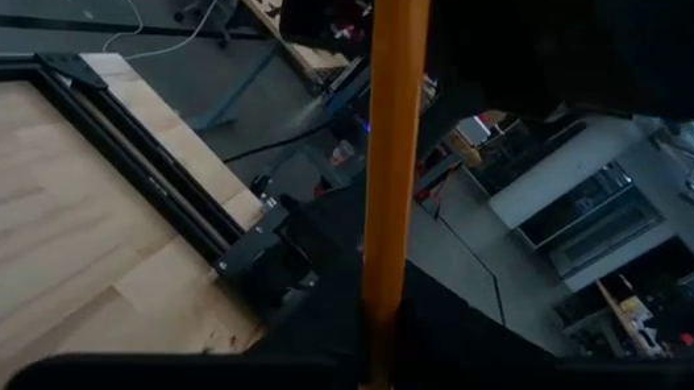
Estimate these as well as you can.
**Question:** When you look at this picture and think about how far things are from the camera, which would you say is nearer, the pencil at <391, 158> or point <653, 316>?
**Answer:** The pencil at <391, 158>

**Question:** When you look at this picture and think about how far things are from the camera, which would you say is nearer, point <183, 191> or point <46, 207>?
**Answer:** Point <46, 207>

**Question:** When you look at this picture and think about how far things are from the camera, which would you say is nearer, point <275, 269> or point <95, 229>?
**Answer:** Point <95, 229>

**Question:** When you look at this picture and think about how far things are from the camera, which would you say is nearer, point <631, 133> or point <239, 328>?
**Answer:** Point <239, 328>

